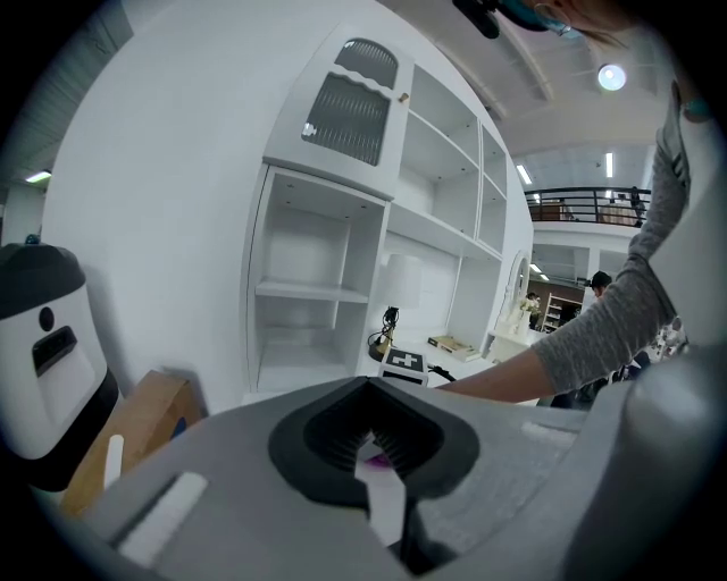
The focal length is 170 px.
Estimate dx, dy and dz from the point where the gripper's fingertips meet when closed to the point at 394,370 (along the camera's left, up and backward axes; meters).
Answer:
(-0.028, -0.046, -0.095)

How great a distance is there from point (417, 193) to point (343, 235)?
1.356ft

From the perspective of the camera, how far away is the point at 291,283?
0.443m

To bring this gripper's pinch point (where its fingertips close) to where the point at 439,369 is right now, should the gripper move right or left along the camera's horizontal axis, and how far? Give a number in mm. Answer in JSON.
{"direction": "right", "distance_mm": 104}

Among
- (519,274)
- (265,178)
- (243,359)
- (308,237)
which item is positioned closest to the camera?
(265,178)

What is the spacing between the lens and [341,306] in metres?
0.587

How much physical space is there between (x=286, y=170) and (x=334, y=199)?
13.5cm

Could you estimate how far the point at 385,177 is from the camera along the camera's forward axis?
35.7cm

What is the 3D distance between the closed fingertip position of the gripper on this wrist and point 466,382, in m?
0.195

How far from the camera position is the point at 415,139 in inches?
18.50

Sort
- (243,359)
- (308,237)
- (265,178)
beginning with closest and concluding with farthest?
(265,178) → (243,359) → (308,237)

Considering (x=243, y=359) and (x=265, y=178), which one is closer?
(x=265, y=178)

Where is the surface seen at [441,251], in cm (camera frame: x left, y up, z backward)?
(-39.5, 21.9, -85.0)

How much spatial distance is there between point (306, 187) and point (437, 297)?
2.684ft

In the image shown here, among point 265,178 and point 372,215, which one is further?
point 372,215

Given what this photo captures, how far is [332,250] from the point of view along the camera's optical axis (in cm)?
59.4

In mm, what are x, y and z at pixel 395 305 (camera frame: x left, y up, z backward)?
(-94, -42, -542)

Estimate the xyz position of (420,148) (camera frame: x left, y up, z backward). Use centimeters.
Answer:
(-20.3, 54.1, -51.1)

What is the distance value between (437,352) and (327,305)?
1.862 ft

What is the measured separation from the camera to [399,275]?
1.786ft

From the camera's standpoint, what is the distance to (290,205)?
0.472m

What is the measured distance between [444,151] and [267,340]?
0.939 metres

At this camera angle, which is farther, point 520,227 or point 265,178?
point 520,227

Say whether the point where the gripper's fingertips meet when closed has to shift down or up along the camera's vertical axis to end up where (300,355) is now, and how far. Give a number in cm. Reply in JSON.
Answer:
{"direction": "down", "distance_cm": 15.4}

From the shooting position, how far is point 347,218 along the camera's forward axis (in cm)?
54.5

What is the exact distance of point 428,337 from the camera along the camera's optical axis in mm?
898

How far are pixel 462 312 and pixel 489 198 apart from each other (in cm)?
63.6
